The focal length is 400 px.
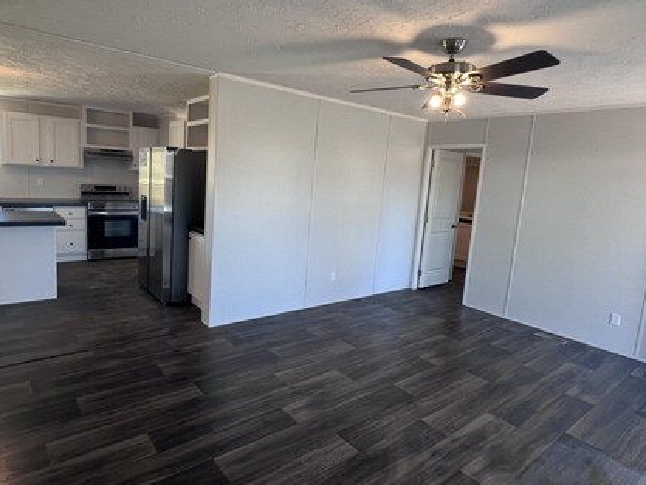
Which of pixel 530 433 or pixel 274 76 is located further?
pixel 274 76

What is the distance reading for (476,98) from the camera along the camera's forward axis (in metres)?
4.06

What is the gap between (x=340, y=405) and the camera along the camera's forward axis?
9.48 ft

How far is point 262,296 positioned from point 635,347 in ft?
12.2

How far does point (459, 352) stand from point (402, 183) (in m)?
2.45

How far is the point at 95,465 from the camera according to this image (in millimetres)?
2067

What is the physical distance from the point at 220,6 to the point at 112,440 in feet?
8.30

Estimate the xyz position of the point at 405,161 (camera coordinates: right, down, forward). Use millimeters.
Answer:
(1094, -1114, 5500)

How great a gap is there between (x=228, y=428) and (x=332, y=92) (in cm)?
323

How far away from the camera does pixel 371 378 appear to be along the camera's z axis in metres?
3.30

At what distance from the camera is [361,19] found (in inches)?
84.4

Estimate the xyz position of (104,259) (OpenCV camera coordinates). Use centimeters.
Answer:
(-356, 27, 616)

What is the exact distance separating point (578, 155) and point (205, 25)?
3982mm

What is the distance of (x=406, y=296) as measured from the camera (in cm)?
564

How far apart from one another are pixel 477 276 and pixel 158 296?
13.1ft

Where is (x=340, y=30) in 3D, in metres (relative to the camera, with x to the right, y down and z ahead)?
(0.09, -1.26, 2.32)

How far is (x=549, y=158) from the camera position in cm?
458

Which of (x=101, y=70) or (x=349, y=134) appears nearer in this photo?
(x=101, y=70)

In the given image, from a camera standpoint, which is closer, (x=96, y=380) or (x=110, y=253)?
(x=96, y=380)

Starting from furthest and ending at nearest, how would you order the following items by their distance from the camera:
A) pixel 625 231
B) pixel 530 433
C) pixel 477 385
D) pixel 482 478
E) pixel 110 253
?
pixel 110 253 > pixel 625 231 > pixel 477 385 > pixel 530 433 > pixel 482 478

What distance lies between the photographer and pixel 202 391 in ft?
9.34

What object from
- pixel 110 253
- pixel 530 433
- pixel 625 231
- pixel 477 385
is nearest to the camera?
pixel 530 433

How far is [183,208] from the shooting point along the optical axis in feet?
14.2
